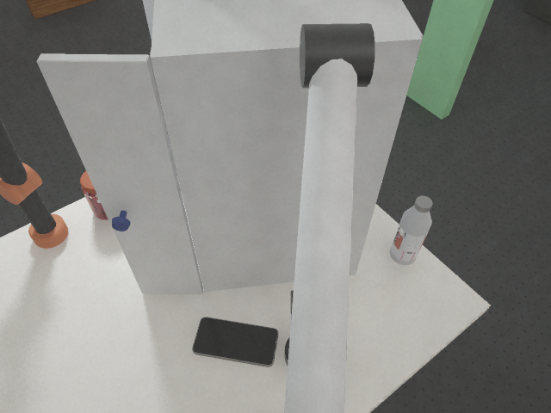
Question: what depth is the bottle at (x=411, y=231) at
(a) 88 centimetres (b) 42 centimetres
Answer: (a)

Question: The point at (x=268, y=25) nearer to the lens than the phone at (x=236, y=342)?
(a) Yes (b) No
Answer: (a)

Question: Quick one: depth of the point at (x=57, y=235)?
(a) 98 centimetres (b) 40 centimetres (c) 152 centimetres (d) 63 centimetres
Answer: (a)

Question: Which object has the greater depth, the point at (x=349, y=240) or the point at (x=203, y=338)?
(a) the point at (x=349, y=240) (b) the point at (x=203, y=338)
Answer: (b)

